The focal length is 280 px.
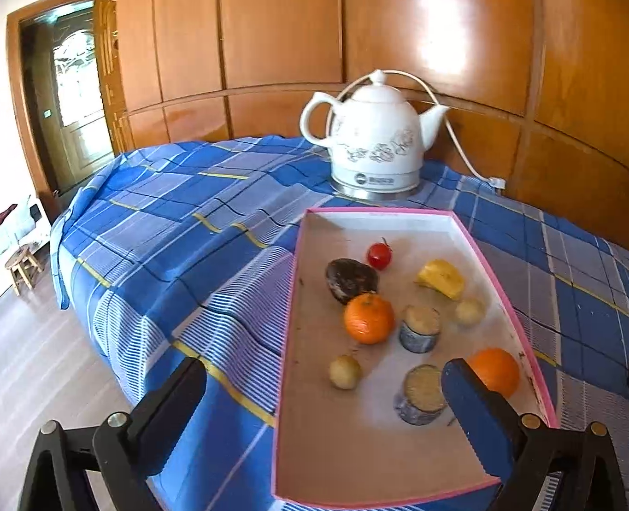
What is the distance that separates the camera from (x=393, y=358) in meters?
0.200

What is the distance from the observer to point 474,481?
11.5cm

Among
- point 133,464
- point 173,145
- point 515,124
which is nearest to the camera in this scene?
point 133,464

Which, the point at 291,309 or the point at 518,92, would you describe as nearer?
the point at 291,309

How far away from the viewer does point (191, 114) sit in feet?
2.656

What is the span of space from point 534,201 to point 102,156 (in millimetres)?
3814

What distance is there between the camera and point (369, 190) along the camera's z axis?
410 mm

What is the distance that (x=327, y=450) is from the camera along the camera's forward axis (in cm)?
14.7

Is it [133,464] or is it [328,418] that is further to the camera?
[328,418]

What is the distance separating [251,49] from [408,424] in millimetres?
803

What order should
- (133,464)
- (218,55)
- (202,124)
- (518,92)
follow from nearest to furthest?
1. (133,464)
2. (518,92)
3. (218,55)
4. (202,124)

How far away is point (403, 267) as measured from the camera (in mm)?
284

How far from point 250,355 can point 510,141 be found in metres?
0.551

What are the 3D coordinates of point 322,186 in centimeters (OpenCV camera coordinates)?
(1.3, -11.4, 45.6)

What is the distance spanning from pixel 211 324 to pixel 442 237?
27.6cm

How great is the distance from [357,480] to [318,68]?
69.0 cm

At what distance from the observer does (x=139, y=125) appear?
1004 mm

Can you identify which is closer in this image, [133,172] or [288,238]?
[288,238]

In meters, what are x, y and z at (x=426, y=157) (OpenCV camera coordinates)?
(0.230, -0.208, 0.532)

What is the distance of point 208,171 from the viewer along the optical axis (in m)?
0.566

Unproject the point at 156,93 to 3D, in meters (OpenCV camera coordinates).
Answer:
(-0.607, -0.635, 0.837)

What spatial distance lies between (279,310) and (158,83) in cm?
105.6

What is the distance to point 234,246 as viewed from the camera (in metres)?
0.314
